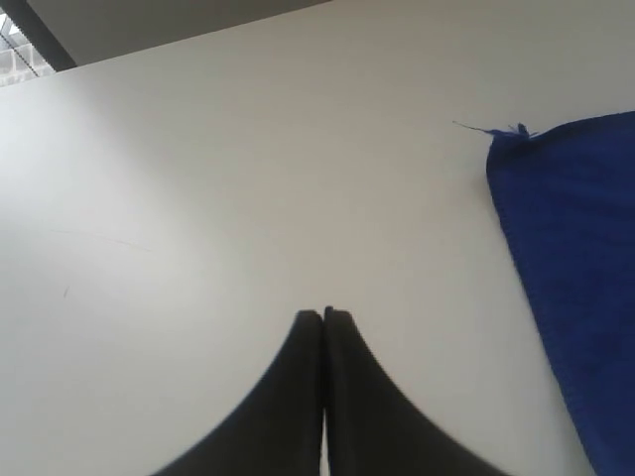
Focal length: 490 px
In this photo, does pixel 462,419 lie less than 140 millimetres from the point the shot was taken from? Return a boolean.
false
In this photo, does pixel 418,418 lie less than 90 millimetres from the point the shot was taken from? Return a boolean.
true
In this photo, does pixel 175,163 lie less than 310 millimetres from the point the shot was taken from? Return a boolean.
false
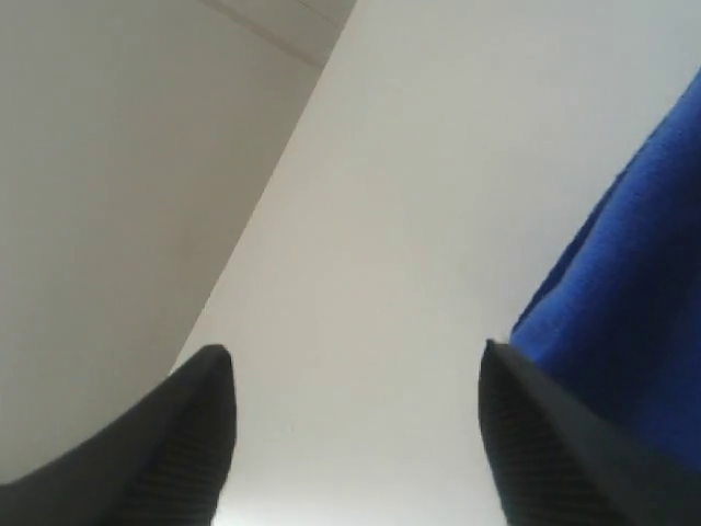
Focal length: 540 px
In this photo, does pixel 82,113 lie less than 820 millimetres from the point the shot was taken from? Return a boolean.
true
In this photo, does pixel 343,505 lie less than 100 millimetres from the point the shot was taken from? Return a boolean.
false
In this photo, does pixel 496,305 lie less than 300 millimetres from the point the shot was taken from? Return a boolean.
true
